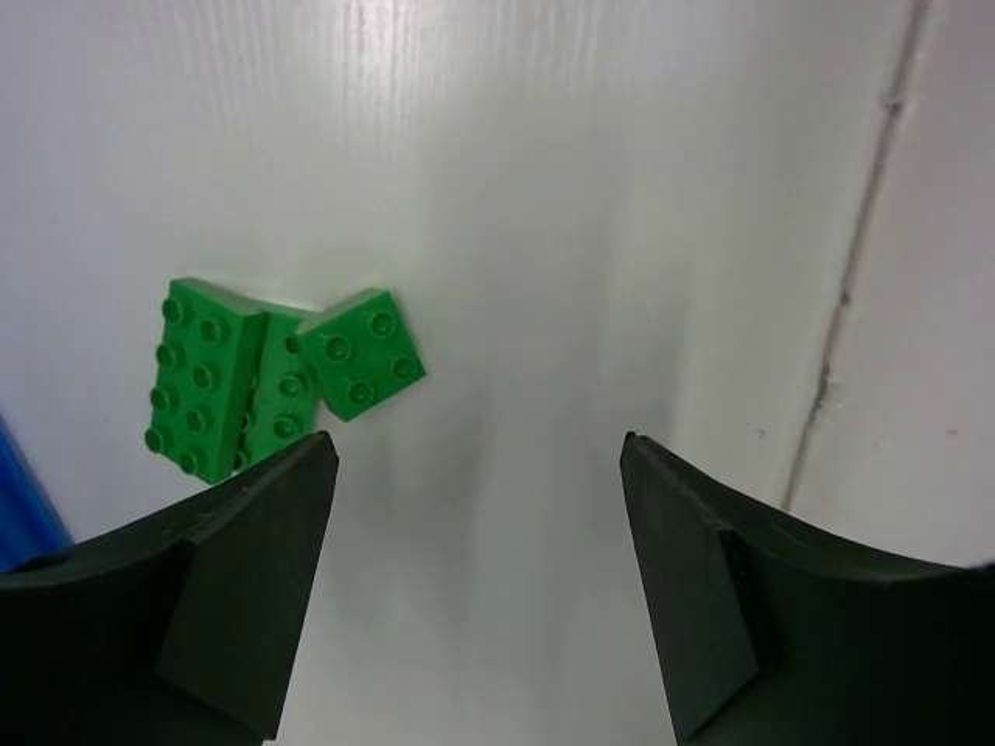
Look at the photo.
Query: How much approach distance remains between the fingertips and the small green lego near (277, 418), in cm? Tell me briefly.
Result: 4.1 cm from the fingertips.
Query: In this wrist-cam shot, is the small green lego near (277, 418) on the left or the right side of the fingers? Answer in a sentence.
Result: That's left.
